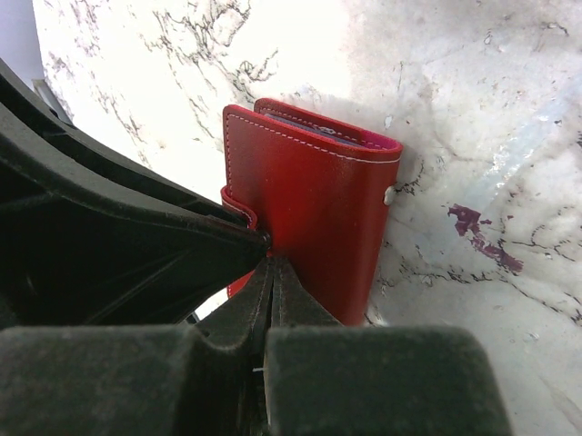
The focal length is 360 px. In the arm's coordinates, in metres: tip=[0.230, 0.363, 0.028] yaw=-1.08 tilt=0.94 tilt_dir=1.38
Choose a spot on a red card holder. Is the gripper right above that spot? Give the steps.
Red card holder: pixel (312, 177)
Where the gripper would land: (312, 253)
Error right in the image ≈ 0.021 m
Error up in the image ≈ 0.041 m
Image right, in the arm's axes = (cos(yaw), sin(yaw)) = (cos(-1.08), sin(-1.08)) = (0.471, -0.882)
Image up, in the arm's axes = (-sin(yaw), cos(yaw)) = (0.882, 0.471)
Move = error right × image right + error up × image up = 0.021 × (0.471, -0.882) + 0.041 × (0.882, 0.471) = (0.046, 0.001) m
New position = tip + move = (0.230, 0.363) + (0.046, 0.001) = (0.276, 0.364) m
Distance to move = √(0.046² + 0.001²) = 0.046 m
Lined up (within 0.02 m)? 0.046 ≥ 0.02, so no
